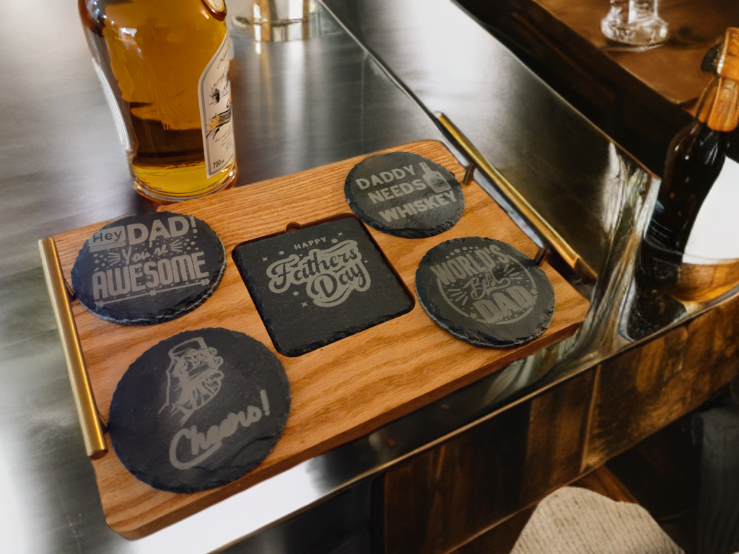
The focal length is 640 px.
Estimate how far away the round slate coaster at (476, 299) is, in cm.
55.3
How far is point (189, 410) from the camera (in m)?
0.462
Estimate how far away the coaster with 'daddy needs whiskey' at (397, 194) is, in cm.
63.6
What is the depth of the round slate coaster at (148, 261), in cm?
55.1
